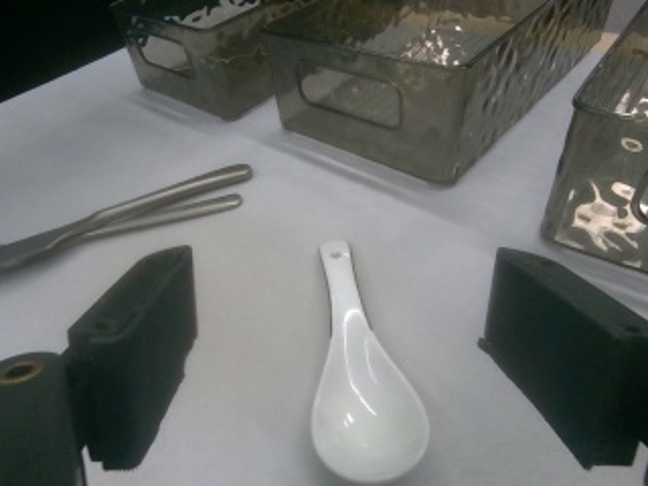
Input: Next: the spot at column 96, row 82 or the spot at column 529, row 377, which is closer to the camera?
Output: The spot at column 529, row 377
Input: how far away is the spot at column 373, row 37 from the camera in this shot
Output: Approx. 39.4 cm
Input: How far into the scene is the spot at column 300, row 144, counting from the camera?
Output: Approx. 33.1 cm
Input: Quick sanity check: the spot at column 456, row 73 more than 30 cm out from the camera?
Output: Nope
